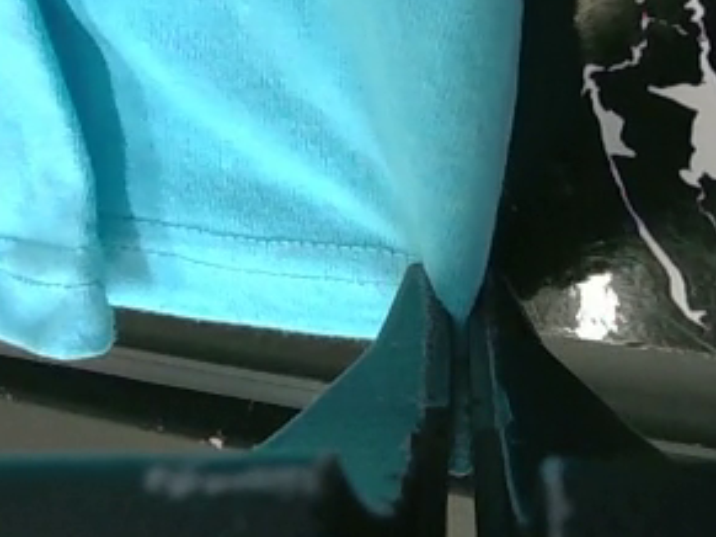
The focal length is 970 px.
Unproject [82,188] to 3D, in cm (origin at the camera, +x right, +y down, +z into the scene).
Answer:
(-4.4, -1.3, 16.0)

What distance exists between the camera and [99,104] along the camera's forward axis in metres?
0.153

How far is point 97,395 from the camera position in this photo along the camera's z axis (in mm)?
230

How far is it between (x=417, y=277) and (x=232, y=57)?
0.041 meters

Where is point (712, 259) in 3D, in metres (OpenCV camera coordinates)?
(0.049, -0.001, 0.128)

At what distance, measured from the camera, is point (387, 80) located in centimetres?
12.2

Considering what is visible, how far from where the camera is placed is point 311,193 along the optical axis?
0.475 ft

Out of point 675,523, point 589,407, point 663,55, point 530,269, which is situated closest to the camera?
point 675,523

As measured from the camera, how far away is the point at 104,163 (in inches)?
6.28

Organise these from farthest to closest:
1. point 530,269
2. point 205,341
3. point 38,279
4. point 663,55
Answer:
point 205,341 > point 38,279 > point 530,269 > point 663,55

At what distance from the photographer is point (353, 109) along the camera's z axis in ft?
0.430

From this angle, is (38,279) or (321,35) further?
(38,279)

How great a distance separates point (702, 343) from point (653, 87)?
0.141ft

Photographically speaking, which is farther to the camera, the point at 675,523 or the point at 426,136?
the point at 426,136

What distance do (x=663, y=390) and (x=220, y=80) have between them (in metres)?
0.082

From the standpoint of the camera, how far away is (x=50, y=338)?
0.184 meters

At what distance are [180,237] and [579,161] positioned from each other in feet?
0.223

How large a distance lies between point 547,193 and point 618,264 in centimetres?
1.5

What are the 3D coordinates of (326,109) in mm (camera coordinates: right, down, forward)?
(-4, -22, 133)

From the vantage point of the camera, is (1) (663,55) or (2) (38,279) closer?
(1) (663,55)

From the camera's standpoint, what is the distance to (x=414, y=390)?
0.098 m

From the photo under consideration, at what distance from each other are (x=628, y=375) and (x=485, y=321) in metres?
0.042

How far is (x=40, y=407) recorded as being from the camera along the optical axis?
240mm
